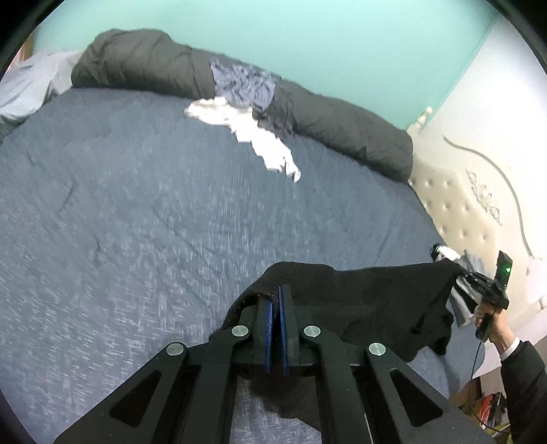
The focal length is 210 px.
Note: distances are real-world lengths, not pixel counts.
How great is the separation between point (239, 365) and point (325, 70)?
1.254 m

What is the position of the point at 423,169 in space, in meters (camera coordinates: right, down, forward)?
(0.956, -0.406, 1.065)

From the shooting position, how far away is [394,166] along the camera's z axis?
0.991m

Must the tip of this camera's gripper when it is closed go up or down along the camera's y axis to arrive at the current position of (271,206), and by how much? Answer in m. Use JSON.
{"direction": "up", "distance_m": 0.095}

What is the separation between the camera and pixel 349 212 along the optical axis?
0.646 metres

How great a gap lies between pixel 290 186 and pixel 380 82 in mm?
1025

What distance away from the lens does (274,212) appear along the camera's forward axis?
1.562 ft

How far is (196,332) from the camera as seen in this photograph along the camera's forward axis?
0.253m

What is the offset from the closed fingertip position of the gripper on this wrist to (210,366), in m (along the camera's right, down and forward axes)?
(-0.021, 0.009, -0.074)

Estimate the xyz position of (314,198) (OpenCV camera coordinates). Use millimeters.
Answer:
(114, -101, 596)

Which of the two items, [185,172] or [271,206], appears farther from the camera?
[271,206]

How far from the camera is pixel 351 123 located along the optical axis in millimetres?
877

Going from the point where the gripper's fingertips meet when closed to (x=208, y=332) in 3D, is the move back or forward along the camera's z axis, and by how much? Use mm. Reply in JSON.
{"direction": "forward", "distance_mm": 131}

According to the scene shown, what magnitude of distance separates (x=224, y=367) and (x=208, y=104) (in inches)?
28.90

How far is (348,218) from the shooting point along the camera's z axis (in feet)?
2.039

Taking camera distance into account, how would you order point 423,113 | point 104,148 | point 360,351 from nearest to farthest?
point 360,351 → point 104,148 → point 423,113

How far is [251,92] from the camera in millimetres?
629

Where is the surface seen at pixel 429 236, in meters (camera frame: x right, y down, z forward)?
(0.803, 0.016, 0.879)

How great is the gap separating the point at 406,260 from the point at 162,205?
75.9 centimetres

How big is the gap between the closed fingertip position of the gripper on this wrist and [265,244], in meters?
0.280

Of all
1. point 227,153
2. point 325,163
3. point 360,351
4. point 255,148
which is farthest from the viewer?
point 325,163

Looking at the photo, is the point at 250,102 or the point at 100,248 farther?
the point at 250,102

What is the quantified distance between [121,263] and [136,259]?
0.088ft

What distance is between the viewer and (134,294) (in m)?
0.237

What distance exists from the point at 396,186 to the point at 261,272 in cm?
103.7

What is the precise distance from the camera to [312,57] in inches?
31.44
